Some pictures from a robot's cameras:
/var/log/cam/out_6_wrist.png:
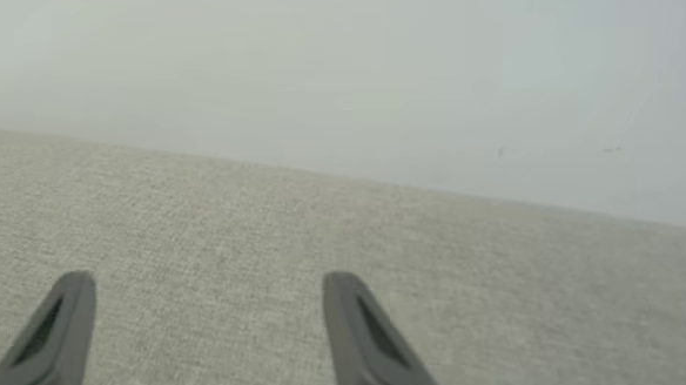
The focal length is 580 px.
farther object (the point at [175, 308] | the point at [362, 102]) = the point at [362, 102]
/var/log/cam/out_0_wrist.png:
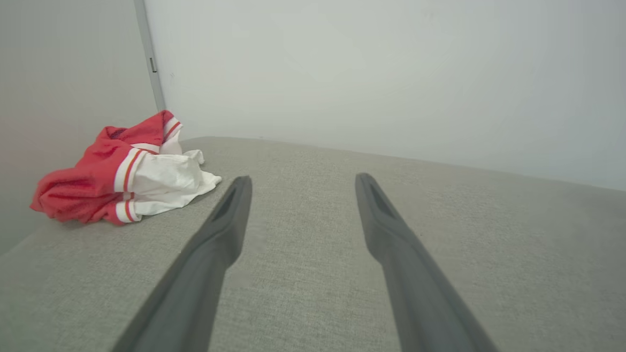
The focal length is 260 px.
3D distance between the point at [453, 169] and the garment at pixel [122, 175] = 48 cm
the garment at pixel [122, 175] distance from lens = 28 cm
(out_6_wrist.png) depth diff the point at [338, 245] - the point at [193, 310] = 5 cm
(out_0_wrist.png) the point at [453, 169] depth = 45 cm
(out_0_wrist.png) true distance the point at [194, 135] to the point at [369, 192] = 78 cm
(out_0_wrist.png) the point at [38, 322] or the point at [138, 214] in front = the point at [38, 322]
